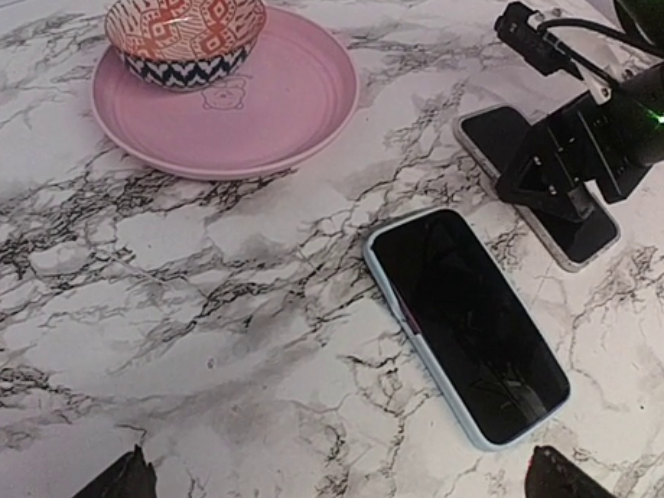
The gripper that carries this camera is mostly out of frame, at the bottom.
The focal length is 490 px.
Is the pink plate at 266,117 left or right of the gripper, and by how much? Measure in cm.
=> left by 5.2
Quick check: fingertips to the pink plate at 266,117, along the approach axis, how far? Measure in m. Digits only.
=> 0.287
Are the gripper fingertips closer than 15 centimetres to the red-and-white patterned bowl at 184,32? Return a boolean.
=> false
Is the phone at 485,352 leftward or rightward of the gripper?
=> right
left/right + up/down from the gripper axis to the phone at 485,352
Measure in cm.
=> right by 8.5 / down by 8.8
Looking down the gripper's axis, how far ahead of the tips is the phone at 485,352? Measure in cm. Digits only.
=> 14.9
